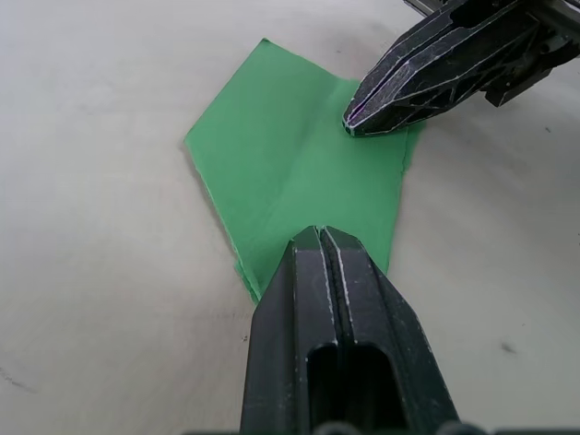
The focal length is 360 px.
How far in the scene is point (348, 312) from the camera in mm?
62

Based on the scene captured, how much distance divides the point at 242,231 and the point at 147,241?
28 millimetres

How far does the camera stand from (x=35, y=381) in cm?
8.4

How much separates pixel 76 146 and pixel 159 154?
2.9cm

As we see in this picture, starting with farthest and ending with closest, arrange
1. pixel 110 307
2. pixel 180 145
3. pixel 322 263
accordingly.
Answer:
pixel 180 145
pixel 110 307
pixel 322 263

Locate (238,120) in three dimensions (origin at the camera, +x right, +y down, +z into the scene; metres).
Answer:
(-0.019, -0.036, 0.133)

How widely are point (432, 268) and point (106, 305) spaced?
0.10m

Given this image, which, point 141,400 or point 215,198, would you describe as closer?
point 141,400

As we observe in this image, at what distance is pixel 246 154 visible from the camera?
0.402 ft

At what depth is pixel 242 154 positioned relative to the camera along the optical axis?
122 millimetres

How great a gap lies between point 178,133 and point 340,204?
66 mm

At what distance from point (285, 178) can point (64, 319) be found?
0.07m

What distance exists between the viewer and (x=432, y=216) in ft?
0.44

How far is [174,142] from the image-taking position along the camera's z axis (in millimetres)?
131

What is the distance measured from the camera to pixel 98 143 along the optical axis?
0.419ft

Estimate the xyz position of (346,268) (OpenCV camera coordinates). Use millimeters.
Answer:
(11, 10, 69)

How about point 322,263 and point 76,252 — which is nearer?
point 322,263

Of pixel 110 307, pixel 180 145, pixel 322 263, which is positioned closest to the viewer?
pixel 322 263

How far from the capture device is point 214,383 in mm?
89

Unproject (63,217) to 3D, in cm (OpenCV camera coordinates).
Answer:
(-6.8, 0.0, 10.9)

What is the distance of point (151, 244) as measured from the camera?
0.347 ft

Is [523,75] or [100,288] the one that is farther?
[523,75]

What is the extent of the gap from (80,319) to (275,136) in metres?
0.08
